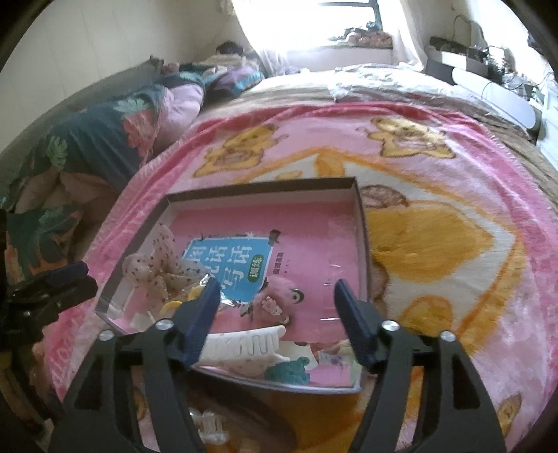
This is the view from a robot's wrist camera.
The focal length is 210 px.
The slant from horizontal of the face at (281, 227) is 1°.
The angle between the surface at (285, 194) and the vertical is 18°.
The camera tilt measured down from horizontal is 45°.
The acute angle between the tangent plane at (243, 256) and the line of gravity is 89°.
